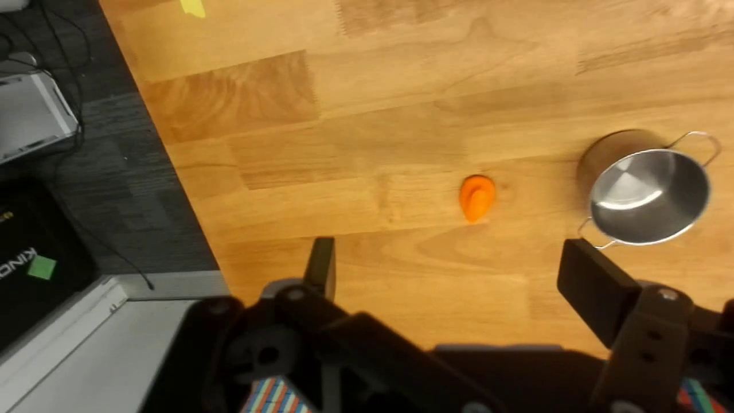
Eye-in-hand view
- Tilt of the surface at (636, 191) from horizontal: 3°
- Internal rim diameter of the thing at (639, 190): 92 mm
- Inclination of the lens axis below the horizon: 58°
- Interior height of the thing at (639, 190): 60 mm
